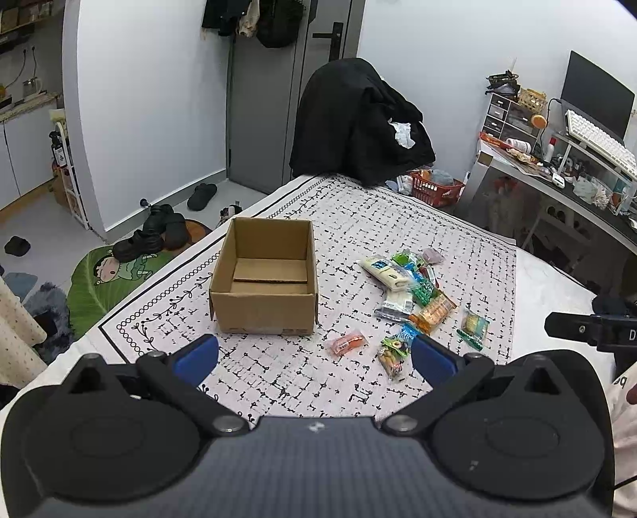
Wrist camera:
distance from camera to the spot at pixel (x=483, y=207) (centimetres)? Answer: 107.5 centimetres
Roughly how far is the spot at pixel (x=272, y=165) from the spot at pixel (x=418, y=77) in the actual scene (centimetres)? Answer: 95.9 centimetres
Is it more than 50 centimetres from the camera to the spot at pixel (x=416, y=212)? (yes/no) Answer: yes
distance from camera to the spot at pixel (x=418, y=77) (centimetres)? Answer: 102.2 centimetres
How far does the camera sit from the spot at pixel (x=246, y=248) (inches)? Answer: 23.1 inches
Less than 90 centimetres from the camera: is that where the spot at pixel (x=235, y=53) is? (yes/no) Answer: no
